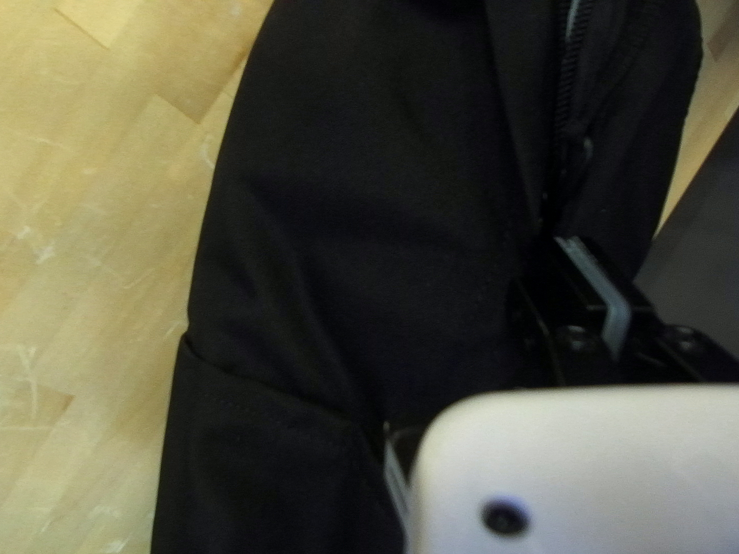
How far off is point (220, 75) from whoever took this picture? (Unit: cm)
Looking through the camera, point (220, 75) is about 29.6 centimetres away.
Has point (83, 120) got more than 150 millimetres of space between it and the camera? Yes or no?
Yes.
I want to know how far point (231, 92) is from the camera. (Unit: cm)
In this image, the depth of point (231, 92) is roughly 30.2 centimetres.
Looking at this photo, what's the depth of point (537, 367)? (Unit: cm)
Point (537, 367) has a depth from the camera of 11.8 centimetres.
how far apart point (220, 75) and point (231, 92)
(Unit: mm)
As the crow flies, point (220, 75) to point (231, 92) is 11 millimetres.
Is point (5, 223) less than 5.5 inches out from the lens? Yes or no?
No.
